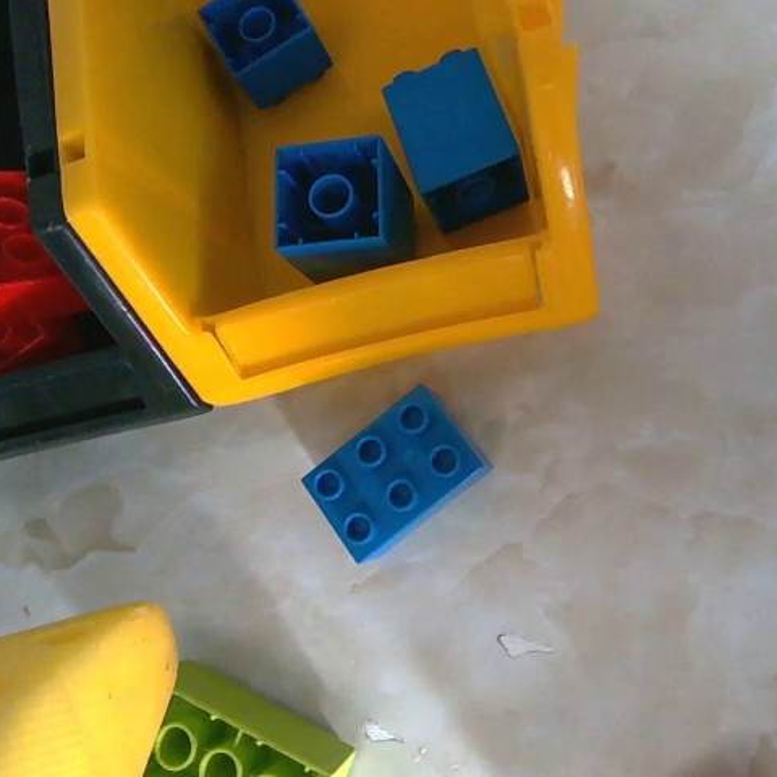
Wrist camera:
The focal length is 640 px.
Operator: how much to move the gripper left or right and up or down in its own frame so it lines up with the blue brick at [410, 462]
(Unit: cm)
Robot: left: 2.2, down: 2.8
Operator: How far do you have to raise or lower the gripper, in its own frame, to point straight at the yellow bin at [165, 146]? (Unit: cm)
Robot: up: 5.8
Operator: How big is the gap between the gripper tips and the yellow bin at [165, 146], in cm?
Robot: 16.7
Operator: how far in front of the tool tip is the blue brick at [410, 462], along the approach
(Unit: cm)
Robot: 9.4
